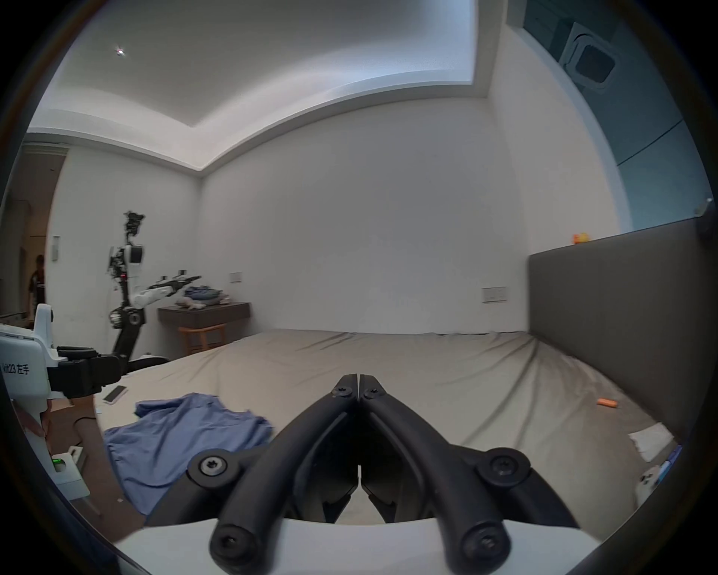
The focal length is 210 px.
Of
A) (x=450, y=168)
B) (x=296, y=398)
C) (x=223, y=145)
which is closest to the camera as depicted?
(x=296, y=398)

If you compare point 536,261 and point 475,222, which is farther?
point 475,222

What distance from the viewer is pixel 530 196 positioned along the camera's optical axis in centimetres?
97.1

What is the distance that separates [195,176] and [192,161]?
0.719 feet

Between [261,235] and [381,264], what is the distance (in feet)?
3.625

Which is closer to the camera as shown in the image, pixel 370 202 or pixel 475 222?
pixel 475 222

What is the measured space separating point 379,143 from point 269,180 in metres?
1.030

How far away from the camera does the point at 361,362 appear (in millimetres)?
967

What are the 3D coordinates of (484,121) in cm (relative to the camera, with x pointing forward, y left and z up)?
(112.2, -97.8, 129.8)

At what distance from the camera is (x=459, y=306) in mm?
1282

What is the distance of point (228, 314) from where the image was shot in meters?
1.579

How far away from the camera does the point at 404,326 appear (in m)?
1.397

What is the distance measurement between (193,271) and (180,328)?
1045 millimetres

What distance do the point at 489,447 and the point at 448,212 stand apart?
1.310m

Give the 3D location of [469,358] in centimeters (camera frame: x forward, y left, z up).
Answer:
(88.5, -52.4, -33.5)

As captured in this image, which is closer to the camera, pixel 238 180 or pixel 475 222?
pixel 475 222

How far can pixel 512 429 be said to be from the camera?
36.7cm

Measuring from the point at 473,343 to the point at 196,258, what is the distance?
285.5 centimetres

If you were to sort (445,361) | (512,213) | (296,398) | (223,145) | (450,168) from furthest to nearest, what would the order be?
(223,145)
(450,168)
(512,213)
(445,361)
(296,398)

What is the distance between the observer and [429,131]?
4.147 ft

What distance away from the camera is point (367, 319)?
4.830ft

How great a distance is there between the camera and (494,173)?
1150mm

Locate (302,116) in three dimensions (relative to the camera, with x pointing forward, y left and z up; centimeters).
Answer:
(142.6, 49.5, 150.0)
